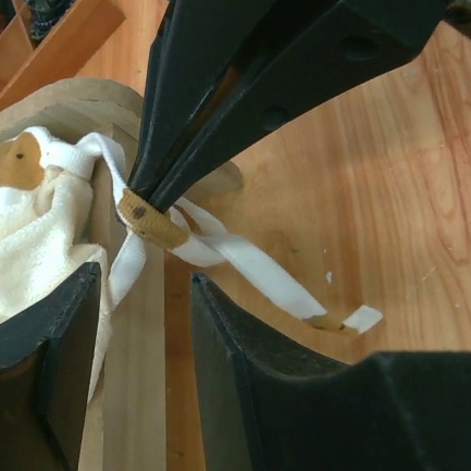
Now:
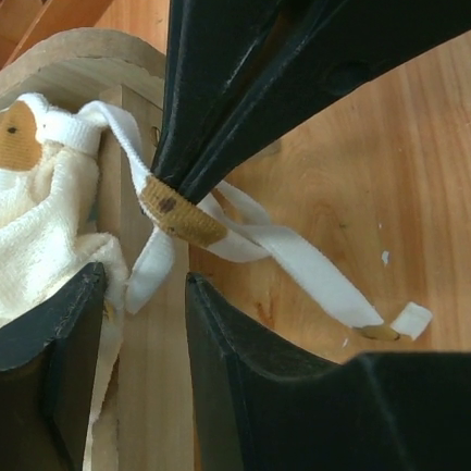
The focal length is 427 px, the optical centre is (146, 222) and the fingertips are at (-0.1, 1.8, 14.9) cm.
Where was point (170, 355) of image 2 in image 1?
[147, 354]
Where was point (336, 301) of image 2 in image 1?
[284, 296]
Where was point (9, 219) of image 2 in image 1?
[16, 228]
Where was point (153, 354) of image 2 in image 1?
[133, 353]
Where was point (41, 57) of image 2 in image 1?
[48, 98]
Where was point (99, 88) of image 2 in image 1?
[93, 126]
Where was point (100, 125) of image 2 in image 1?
[95, 154]
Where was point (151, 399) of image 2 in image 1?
[130, 396]
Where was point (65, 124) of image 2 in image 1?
[66, 152]
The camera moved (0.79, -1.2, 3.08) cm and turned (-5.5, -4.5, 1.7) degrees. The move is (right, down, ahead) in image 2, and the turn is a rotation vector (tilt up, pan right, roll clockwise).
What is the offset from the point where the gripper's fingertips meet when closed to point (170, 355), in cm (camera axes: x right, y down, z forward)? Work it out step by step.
In image 1: (147, 354)
Lens distortion: small
Without the rotation = (147, 354) rotated by (5.5, 4.5, -1.7) degrees = (183, 310)
Shift in y = 310 − 355 = -45 px
Pixels from centre = 310 − 222 = 88 px
Depth = (focal length × move down − pixels from centre × move ahead) / shift = (427 × (-1.2) − 88 × 3.08) / (-45) = (-512.4 − 271.04) / (-45) = -783.44 / (-45) = 17.4 cm
Right of the camera = (x − centre x) × depth / focal length = (170 − 146) × 17.4 / 427 = 1.0 cm
Down from the camera = (y − centre y) × depth / focal length = (355 − 222) × 17.4 / 427 = 5.4 cm
From the fingertips = (right, down, depth) − fingertips = (1.0, 5.4, 17.4) − (-0.1, 1.8, 14.9) = (1.1, 3.6, 2.5) cm
Between the fingers? no
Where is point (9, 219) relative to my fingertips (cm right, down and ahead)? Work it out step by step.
In image 1: (16, 228)
Lens distortion: small
Without the rotation = (16, 228) rotated by (5.5, 4.5, -1.7) degrees = (51, 191)
Shift in x = 51 − 9 = 42 px
Pixels from centre = 51 − 146 = -95 px
Depth = (focal length × move right − pixels from centre × move ahead) / shift = (427 × 0.79 − (-95) × 3.08) / 42 = (337.33 − (-292.6)) / 42 = 629.93 / 42 = 15.0 cm
Right of the camera = (x − centre x) × depth / focal length = (9 − 146) × 15.0 / 427 = -4.8 cm
Down from the camera = (y − centre y) × depth / focal length = (219 − 222) × 15.0 / 427 = -0.1 cm
From the fingertips = (right, down, depth) − fingertips = (-4.8, -0.1, 15.0) − (-0.1, 1.8, 14.9) = (-4.7, -1.9, 0.1) cm
Between the fingers? maybe
